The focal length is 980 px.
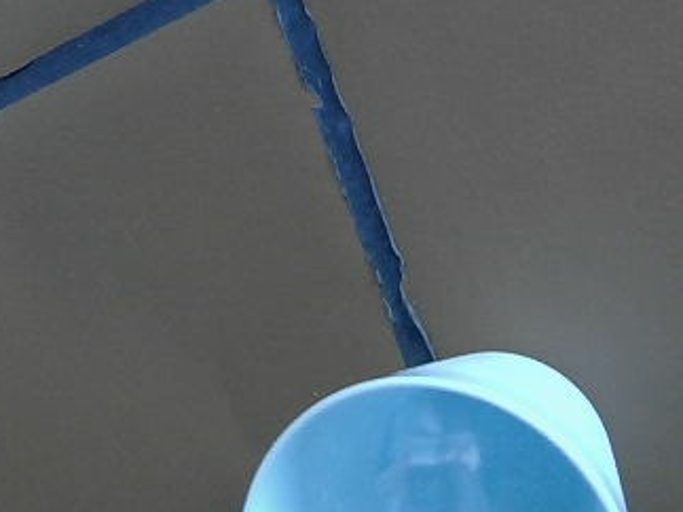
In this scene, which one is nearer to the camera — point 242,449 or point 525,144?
point 525,144

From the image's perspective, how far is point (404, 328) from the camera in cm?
27.4

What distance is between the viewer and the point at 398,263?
272mm

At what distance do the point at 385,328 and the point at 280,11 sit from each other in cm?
9.5

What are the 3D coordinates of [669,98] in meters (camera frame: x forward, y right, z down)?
(0.243, 0.083, -0.040)

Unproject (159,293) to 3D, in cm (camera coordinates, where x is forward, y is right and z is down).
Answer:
(29.9, -5.5, 1.1)

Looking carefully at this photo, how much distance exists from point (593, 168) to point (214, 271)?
114mm

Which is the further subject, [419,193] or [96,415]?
[96,415]

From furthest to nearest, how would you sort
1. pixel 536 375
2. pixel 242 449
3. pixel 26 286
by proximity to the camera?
pixel 26 286
pixel 242 449
pixel 536 375

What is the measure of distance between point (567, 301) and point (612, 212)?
1.02 inches

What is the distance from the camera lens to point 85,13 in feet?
0.98

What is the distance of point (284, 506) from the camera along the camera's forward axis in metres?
0.21

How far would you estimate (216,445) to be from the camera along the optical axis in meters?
0.30

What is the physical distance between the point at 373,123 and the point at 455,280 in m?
0.05

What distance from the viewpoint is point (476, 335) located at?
266 mm

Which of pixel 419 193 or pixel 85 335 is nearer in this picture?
pixel 419 193

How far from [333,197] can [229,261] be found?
38 millimetres

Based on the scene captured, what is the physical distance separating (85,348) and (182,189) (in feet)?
0.20

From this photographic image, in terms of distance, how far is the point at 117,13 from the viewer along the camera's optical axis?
0.29m

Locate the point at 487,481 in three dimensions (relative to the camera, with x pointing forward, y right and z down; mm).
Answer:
(252, 37, 57)

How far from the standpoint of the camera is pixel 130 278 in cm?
30.2

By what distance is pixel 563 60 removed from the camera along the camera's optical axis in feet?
0.82

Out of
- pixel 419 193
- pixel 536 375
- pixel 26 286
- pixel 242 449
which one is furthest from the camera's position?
pixel 26 286
